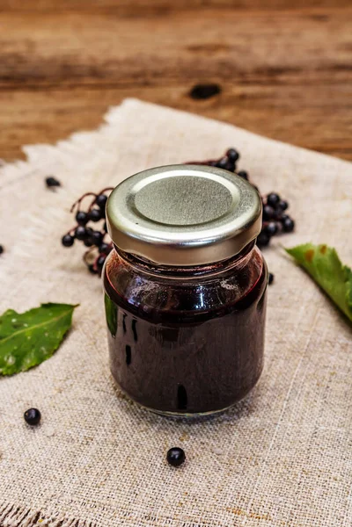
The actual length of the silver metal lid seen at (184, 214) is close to 5.3 cm.
